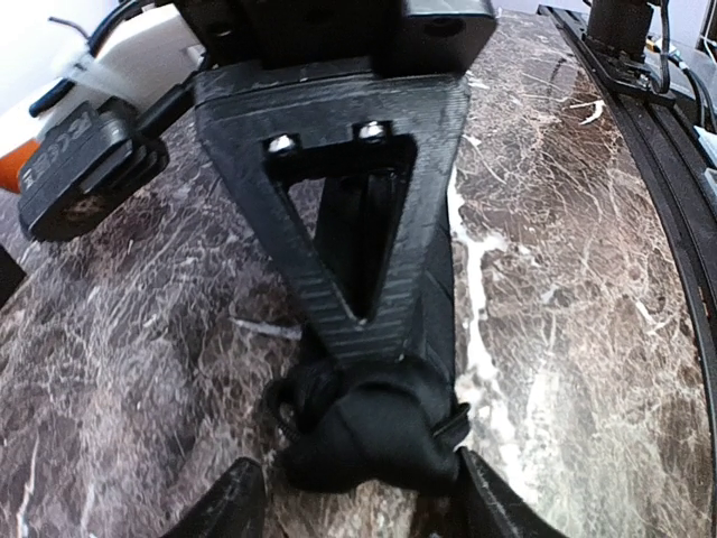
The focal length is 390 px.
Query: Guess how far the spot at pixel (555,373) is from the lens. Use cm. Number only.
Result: 11.1
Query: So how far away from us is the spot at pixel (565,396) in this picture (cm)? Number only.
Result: 10.5
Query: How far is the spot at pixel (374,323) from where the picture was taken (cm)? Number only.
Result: 9.7
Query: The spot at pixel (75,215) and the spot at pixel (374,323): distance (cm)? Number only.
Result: 10.3
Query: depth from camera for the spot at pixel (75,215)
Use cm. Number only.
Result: 10.5
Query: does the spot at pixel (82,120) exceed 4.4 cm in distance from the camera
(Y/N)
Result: Y
